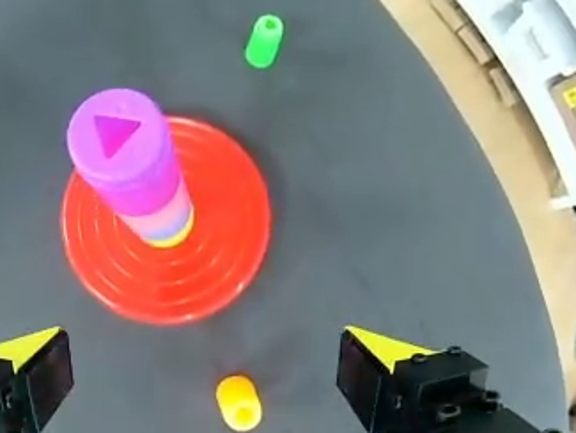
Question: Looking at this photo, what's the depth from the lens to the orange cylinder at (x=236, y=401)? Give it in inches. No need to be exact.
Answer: roughly 10 inches

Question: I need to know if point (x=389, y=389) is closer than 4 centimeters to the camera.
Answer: no

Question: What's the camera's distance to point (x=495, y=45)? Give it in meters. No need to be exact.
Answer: roughly 1.22 meters

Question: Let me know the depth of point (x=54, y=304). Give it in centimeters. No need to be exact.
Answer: roughly 26 centimeters

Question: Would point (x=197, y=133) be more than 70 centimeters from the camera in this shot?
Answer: no

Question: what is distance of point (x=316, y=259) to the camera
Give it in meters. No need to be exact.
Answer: roughly 0.32 meters

